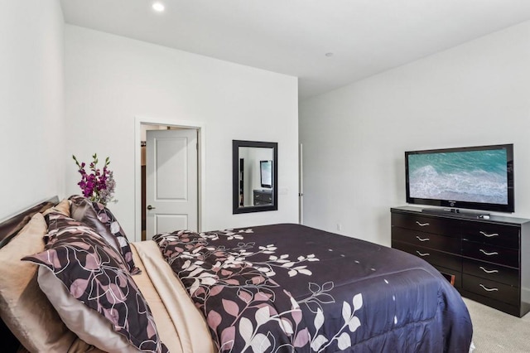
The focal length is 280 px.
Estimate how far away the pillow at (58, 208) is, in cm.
164.4
